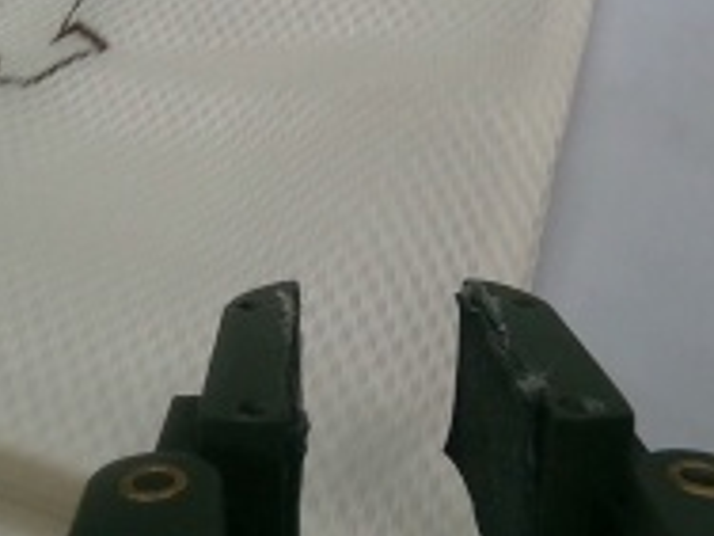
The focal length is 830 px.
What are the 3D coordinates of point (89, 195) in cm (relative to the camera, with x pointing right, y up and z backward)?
(-6.5, 1.7, -20.1)

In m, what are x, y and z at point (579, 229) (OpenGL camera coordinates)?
(0.047, 0.008, -0.177)

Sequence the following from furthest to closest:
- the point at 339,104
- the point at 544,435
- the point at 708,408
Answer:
1. the point at 339,104
2. the point at 708,408
3. the point at 544,435

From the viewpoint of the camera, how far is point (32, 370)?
0.167 metres

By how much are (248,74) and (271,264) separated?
0.060 m

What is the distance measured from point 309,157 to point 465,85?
4.1 centimetres

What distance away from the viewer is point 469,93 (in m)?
0.200

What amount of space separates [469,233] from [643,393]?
4.8 cm

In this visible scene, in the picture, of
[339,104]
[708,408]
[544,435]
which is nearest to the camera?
[544,435]

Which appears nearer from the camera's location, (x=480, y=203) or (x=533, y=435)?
(x=533, y=435)

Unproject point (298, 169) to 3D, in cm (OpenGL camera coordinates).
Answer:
(-1.4, 2.3, -19.7)

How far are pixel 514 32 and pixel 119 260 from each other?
0.362 ft

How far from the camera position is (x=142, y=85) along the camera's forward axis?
0.218 m

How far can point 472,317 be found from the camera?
0.322 feet

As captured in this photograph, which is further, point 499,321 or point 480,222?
point 480,222

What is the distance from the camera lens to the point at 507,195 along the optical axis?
7.17 inches

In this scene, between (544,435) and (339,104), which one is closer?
(544,435)

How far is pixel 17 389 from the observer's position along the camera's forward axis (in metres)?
0.162

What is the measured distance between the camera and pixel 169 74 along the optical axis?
218 mm

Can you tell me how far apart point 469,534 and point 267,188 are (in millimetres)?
96

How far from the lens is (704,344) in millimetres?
160

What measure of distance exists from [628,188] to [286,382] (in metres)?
0.120

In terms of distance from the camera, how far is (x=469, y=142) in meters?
0.192
